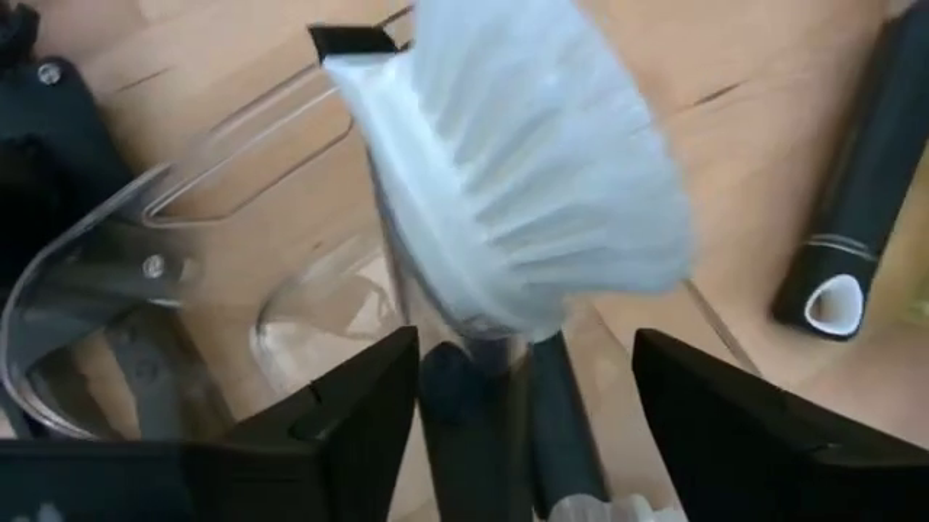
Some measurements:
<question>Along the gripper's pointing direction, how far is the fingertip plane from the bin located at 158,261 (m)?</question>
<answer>0.118 meters</answer>
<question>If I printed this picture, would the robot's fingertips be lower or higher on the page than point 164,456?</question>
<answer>Higher</answer>
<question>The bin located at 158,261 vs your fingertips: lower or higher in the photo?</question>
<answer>Higher</answer>
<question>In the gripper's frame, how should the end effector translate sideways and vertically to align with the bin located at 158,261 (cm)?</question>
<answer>Left: 16.2 centimeters and down: 2.0 centimeters</answer>
